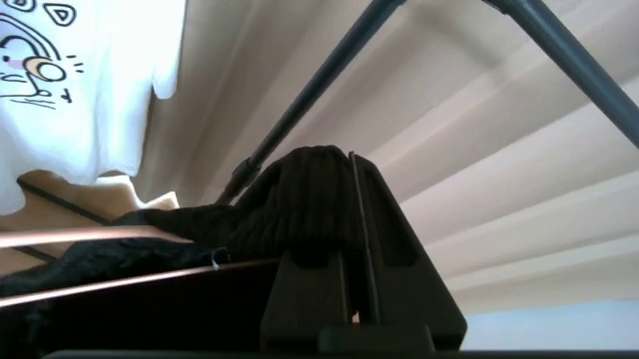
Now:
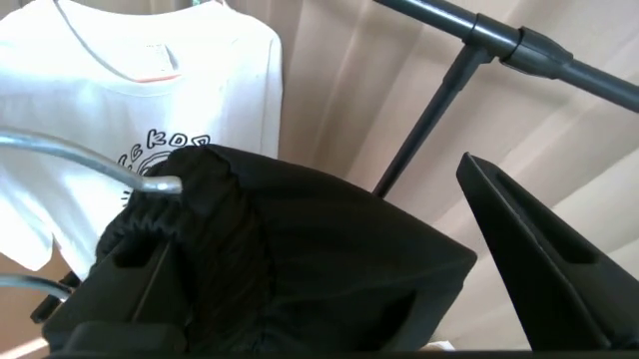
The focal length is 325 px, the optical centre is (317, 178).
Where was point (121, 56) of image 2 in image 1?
out of view
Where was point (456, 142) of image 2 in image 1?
[383, 87]
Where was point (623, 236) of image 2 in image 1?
[504, 208]
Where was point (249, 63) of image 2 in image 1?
out of view
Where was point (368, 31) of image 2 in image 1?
out of view
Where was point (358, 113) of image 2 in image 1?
[283, 29]
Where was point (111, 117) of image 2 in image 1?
out of view
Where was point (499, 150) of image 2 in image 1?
[422, 104]
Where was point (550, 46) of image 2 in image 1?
out of view
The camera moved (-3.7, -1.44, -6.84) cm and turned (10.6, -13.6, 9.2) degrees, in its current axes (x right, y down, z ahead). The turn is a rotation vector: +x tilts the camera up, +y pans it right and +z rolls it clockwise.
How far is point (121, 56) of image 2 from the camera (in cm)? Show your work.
Same point in image 1: out of view, so can't triangulate
Estimated depth ~ 39.3 cm
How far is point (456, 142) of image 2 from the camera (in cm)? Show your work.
Same point in image 1: (383, 87)
Lens distortion: small
With the camera's turn undone = (383, 87) rotated by (-10.6, 13.6, -9.2) degrees = (453, 129)
Shift in y = 129 - 142 = -13 px
Pixels from centre = 129 - 178 = -49 px
Depth = (focal length * move down - pixels from centre * move ahead) / shift = (325 * (-1.44) - (-49) * (-6.84)) / (-13) = (-468 - 335.16) / (-13) = -803.16 / (-13) = 61.8 cm
